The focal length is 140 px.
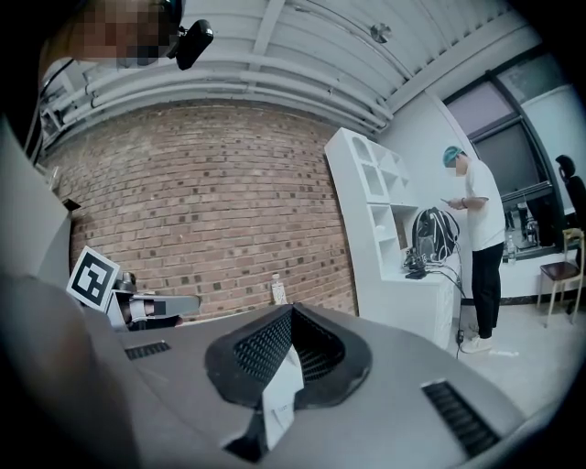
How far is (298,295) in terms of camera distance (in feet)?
2.83

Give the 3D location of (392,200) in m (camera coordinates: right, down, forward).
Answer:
(0.914, -0.321, 1.113)

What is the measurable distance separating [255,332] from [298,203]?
3.138 feet

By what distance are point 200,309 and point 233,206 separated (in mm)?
631

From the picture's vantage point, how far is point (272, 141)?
99.8cm

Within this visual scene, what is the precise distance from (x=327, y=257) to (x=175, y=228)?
1.01 meters

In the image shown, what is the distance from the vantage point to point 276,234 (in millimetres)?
879

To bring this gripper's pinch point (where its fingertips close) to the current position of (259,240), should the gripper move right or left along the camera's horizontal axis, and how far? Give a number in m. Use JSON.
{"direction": "left", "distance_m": 0.204}

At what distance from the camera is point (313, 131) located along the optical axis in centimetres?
121.2

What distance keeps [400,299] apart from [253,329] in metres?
0.92

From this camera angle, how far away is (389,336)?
5.3 centimetres

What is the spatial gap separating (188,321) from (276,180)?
1051 millimetres

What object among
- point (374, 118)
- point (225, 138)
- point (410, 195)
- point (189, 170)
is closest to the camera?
point (189, 170)

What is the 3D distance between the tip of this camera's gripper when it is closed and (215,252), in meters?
0.76

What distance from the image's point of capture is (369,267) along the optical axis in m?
0.85

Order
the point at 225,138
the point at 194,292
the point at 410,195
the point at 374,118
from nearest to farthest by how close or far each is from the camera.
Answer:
the point at 194,292
the point at 225,138
the point at 410,195
the point at 374,118

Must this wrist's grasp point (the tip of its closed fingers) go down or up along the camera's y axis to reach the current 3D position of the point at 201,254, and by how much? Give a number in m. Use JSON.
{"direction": "down", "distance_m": 0.057}

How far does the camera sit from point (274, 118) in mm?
1059

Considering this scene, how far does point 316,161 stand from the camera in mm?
1127

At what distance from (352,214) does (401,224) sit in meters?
1.01

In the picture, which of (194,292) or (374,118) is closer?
(194,292)

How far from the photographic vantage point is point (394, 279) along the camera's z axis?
691 mm

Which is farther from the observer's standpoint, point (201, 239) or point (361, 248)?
point (361, 248)

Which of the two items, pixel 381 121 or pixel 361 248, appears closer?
pixel 361 248

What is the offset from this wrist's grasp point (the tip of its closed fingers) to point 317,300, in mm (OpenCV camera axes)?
(168, 408, 795)

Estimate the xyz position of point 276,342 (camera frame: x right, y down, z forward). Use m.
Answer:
(-0.011, 0.072, 0.079)

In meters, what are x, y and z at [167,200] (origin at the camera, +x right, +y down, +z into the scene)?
(-0.765, -0.208, 0.649)
